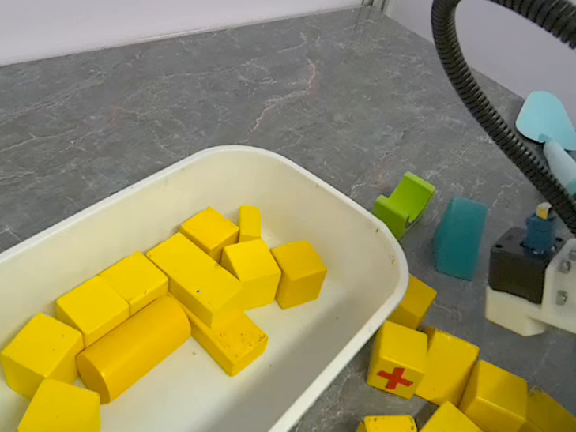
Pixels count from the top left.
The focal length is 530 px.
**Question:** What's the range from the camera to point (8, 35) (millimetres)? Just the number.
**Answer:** 529

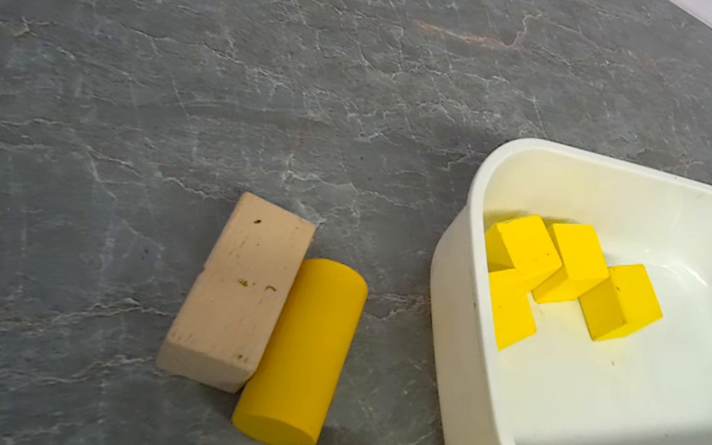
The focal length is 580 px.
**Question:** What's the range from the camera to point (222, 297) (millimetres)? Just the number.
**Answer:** 216

